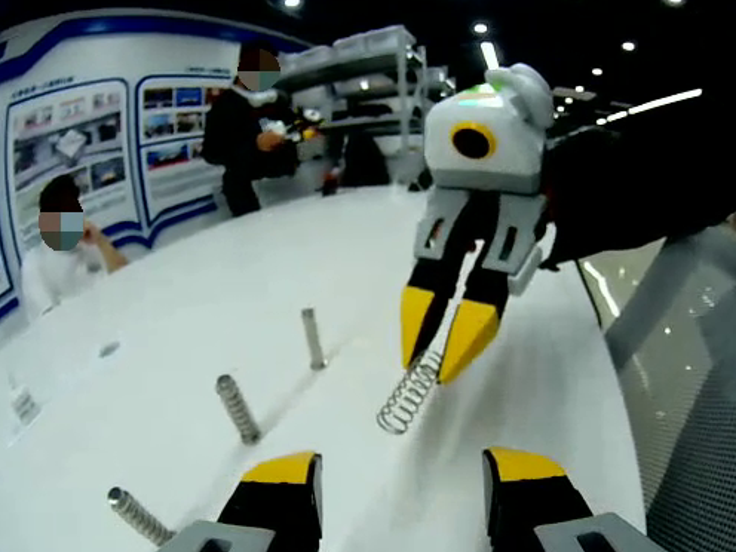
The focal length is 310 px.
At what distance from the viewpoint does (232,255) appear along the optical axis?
68.8cm

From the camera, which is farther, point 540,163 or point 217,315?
point 217,315

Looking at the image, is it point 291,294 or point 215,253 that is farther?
point 215,253

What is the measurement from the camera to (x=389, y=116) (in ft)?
7.037

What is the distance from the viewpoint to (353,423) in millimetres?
211

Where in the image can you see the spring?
(408, 391)

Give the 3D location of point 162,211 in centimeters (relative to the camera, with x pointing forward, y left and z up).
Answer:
(191.8, 150.5, 50.2)

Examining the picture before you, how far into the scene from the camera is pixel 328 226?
856mm

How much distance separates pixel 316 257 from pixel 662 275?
0.543 metres

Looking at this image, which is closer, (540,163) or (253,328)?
(540,163)

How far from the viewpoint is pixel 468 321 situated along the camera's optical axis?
0.517 feet

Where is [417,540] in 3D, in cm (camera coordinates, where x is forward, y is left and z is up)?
(12.1, -2.3, -13.9)

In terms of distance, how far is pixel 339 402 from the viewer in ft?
0.765

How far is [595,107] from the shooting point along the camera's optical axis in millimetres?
3897

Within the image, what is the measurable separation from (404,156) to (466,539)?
2409 mm

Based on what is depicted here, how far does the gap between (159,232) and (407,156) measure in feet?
6.325

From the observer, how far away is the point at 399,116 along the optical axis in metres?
2.101

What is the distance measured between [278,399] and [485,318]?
0.182 metres
